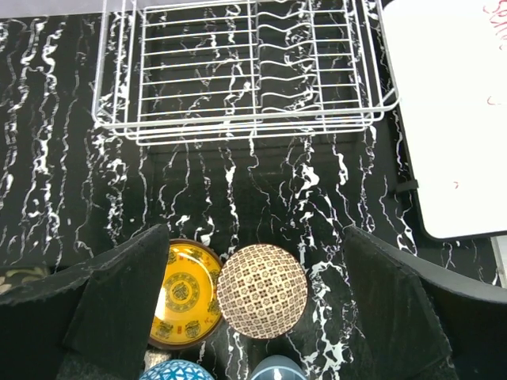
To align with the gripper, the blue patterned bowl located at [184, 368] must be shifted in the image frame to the right.
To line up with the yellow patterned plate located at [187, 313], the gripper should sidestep left.
